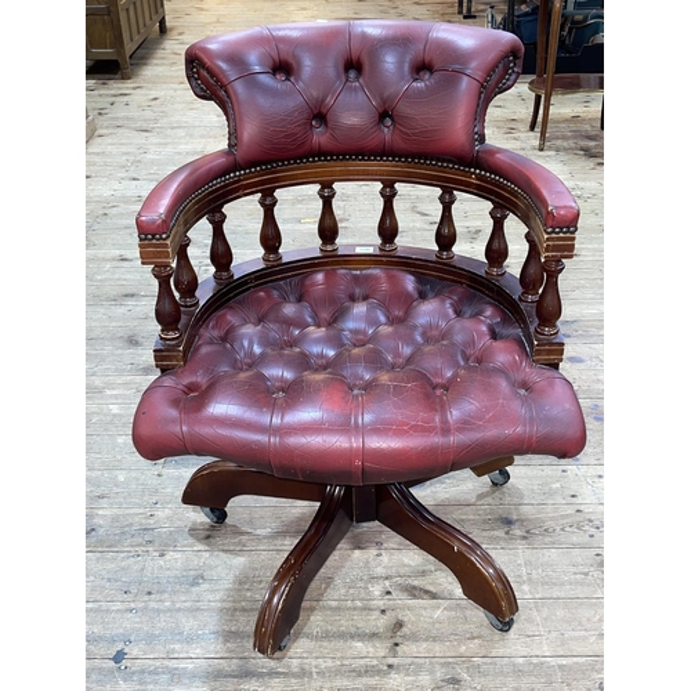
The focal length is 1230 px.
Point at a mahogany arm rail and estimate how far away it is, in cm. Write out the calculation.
Position in the image: (477, 181)
Edge pixels: (145, 202), (564, 190)
Span in the image = √((564 − 145)² + (202 − 190)²) = 419 px
Actual span ≈ 55.1 cm
Distance from the camera = focal length × actual span ÷ span in the image = 1230 × 55.1 ÷ 419 = 161.7 cm
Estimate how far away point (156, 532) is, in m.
1.86
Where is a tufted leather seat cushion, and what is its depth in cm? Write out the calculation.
Position in the image: (358, 384)
Edge pixels: (151, 384), (570, 384)
Span in the image = 570 − 151 = 419 px
Actual span ≈ 51.6 cm
Distance from the camera = focal length × actual span ÷ span in the image = 1230 × 51.6 ÷ 419 = 151.5 cm
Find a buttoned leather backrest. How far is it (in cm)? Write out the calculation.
Position in the image: (354, 89)
Edge pixels: (194, 89), (514, 80)
Span in the image = √((514 − 194)² + (89 − 80)²) = 320 px
Actual span ≈ 44.2 cm
Distance from the camera = focal length × actual span ÷ span in the image = 1230 × 44.2 ÷ 320 = 169.9 cm
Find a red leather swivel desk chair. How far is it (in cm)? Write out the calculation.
Position in the image: (354, 314)
Edge pixels: (282, 646), (354, 21)
Span in the image = √((354 − 282)² + (646 − 21)²) = 629 px
Actual span ≈ 85.2 cm
Distance from the camera = focal length × actual span ÷ span in the image = 1230 × 85.2 ÷ 629 = 166.6 cm
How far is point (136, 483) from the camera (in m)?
1.96
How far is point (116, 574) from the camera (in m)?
1.79
